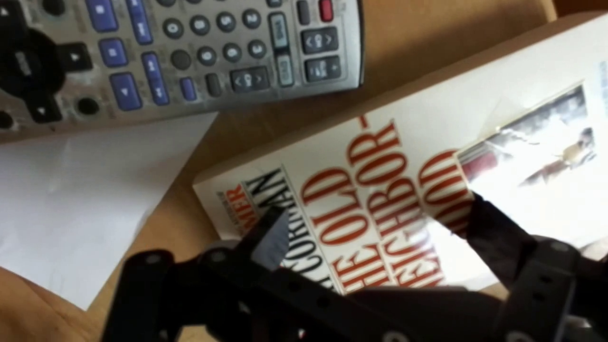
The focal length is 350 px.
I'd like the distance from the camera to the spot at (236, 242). 117 millimeters.
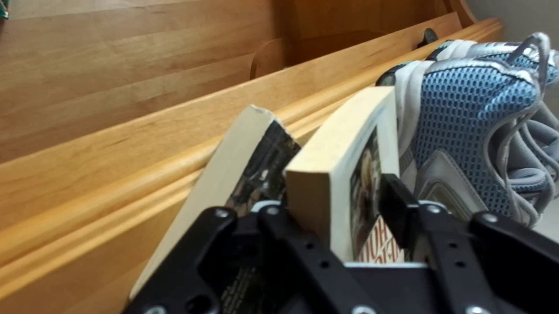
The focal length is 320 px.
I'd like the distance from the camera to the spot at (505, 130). 208 millimeters.
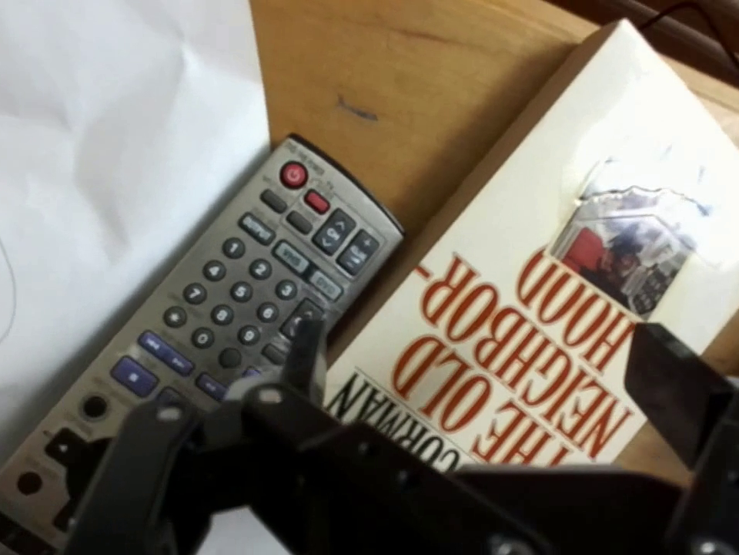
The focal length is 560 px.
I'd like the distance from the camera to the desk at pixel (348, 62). 190 millimeters.
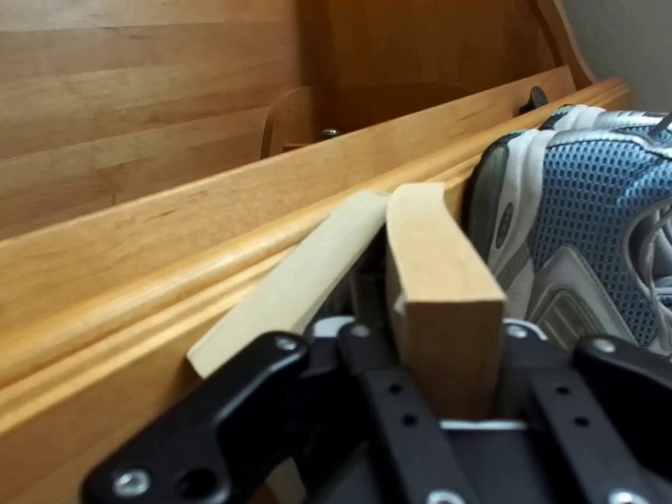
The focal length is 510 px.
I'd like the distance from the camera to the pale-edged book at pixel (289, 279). 182 millimeters.
